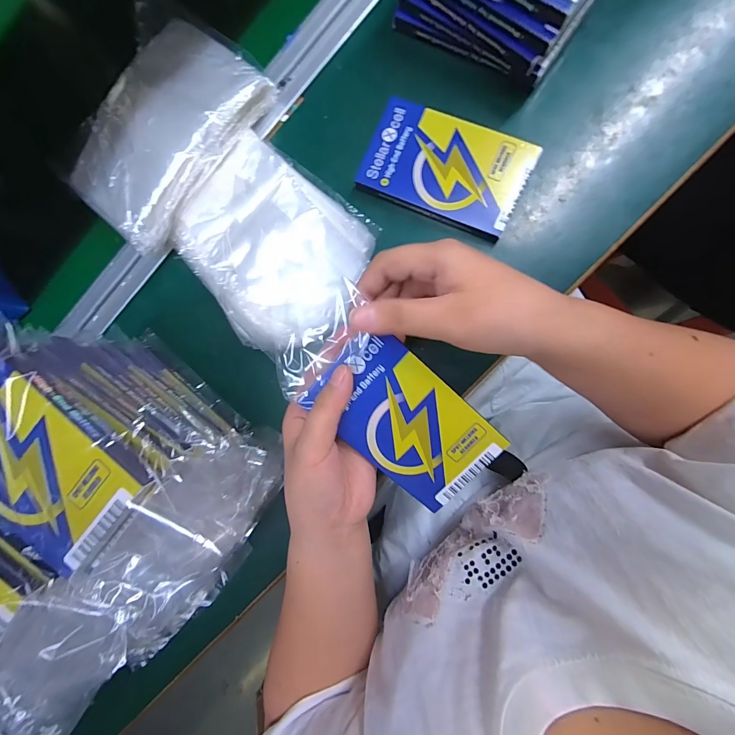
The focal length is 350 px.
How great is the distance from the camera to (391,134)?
11.52 inches

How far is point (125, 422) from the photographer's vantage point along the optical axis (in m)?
0.225

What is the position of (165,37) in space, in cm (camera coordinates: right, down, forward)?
(-17.5, -28.6, 30.0)

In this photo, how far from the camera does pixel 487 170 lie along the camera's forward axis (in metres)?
0.282

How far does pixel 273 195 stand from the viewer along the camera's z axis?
0.991ft

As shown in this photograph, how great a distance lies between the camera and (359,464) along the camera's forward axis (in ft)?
0.804

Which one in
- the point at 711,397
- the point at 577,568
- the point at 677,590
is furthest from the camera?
the point at 711,397

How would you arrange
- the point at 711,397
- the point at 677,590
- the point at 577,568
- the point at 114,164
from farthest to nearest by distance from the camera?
1. the point at 114,164
2. the point at 711,397
3. the point at 577,568
4. the point at 677,590

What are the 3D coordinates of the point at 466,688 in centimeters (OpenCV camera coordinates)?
(5.2, 16.8, 18.1)

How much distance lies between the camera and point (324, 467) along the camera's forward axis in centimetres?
21.4

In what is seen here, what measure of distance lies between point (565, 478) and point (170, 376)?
33.6 centimetres

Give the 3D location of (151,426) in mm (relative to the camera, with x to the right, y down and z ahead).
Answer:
(-141, 39, 226)

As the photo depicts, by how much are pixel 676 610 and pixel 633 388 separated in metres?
0.127

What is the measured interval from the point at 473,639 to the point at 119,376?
0.977ft

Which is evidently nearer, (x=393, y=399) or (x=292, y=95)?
(x=393, y=399)

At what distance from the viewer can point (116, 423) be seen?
0.219 meters

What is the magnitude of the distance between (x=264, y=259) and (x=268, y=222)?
1.27 inches

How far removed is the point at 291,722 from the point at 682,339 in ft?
1.217

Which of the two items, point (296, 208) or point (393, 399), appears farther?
point (296, 208)

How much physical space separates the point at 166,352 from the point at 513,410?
0.357m

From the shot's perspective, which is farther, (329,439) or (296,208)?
(296,208)

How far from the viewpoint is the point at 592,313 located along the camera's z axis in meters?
0.200

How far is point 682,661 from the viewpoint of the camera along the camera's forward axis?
5.44 inches
